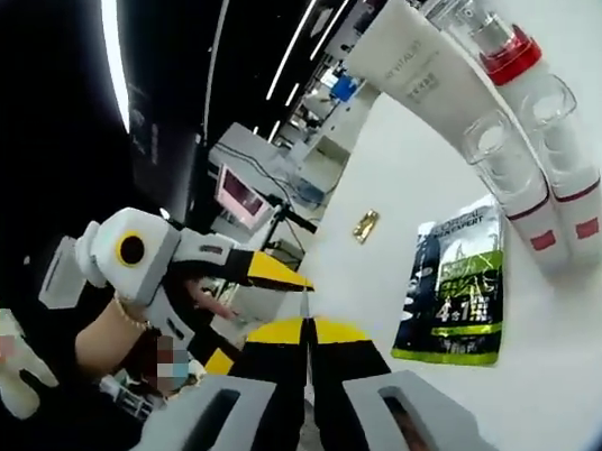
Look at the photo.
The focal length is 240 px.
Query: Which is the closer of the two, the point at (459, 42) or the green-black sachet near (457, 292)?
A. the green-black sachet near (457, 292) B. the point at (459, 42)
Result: B. the point at (459, 42)
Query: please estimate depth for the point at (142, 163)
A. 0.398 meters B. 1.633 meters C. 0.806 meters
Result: C. 0.806 meters
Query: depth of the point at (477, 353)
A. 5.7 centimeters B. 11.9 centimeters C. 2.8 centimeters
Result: B. 11.9 centimeters
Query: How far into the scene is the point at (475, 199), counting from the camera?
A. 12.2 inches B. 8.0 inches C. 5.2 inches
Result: B. 8.0 inches
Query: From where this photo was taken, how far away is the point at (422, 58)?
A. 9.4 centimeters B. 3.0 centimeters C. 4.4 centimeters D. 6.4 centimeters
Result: A. 9.4 centimeters
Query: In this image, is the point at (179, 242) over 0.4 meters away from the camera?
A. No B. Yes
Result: A. No
